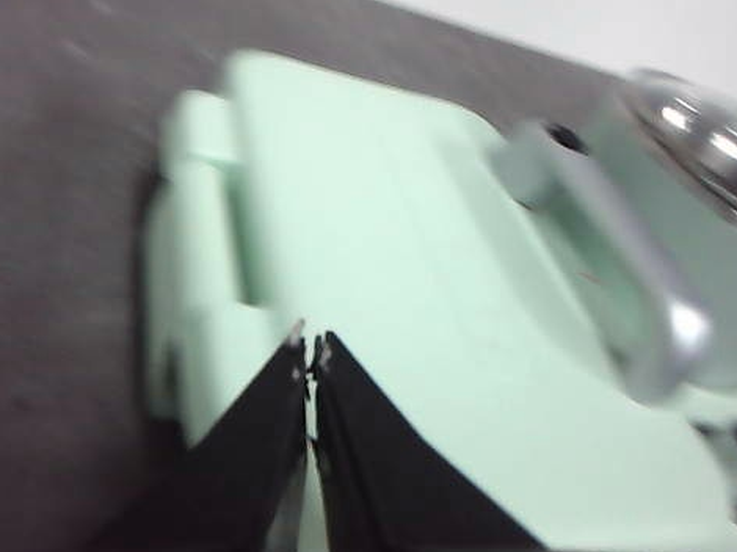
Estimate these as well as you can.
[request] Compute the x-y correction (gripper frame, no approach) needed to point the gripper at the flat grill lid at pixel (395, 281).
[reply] 3.0 cm to the right; 5.3 cm down.
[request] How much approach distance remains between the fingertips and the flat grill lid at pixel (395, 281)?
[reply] 12.7 cm.
